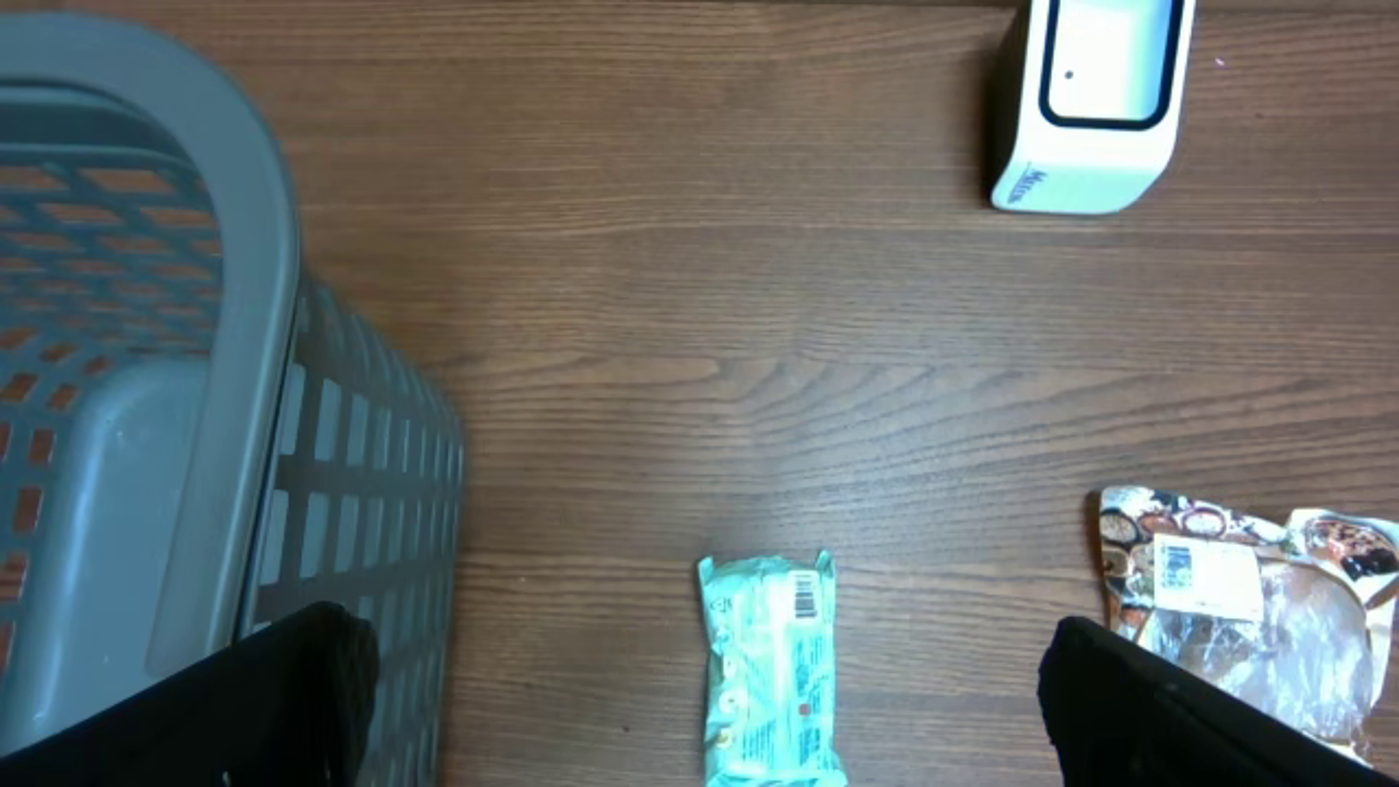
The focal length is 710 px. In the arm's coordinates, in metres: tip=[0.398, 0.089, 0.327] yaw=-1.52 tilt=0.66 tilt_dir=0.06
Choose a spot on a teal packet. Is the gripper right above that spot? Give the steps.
Teal packet: pixel (766, 593)
Spot straight below the gripper: (703, 566)
Error right in the image ≈ 0.034 m
Error up in the image ≈ -0.014 m
Image right, in the arm's axes = (cos(yaw), sin(yaw)) = (cos(-1.52), sin(-1.52)) = (0.051, -0.999)
Image up, in the arm's axes = (-sin(yaw), cos(yaw)) = (0.999, 0.051)
Move = error right · image right + error up · image up = 0.034 · (0.051, -0.999) + (-0.014) · (0.999, 0.051) = (-0.012, -0.035) m
New position = tip + move = (0.398, 0.089) + (-0.012, -0.035) = (0.386, 0.054) m
Distance to move = √((-0.012)² + (-0.035)²) = 0.037 m
Lined up (within 0.02 m)? 0.037 ≥ 0.02, so no
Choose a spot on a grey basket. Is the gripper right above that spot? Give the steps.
Grey basket: pixel (234, 451)
Spot straight below the gripper: (703, 566)
Error right in the image ≈ -0.100 m
Error up in the image ≈ 0.032 m
Image right, in the arm's axes = (cos(yaw), sin(yaw)) = (cos(-1.52), sin(-1.52)) = (0.051, -0.999)
Image up, in the arm's axes = (-sin(yaw), cos(yaw)) = (0.999, 0.051)
Move = error right · image right + error up · image up = -0.100 · (0.051, -0.999) + 0.032 · (0.999, 0.051) = (0.027, 0.102) m
New position = tip + move = (0.398, 0.089) + (0.027, 0.102) = (0.425, 0.191) m
Distance to move = √(0.027² + 0.102²) = 0.106 m
Lined up (within 0.02 m)? 0.106 ≥ 0.02, so no
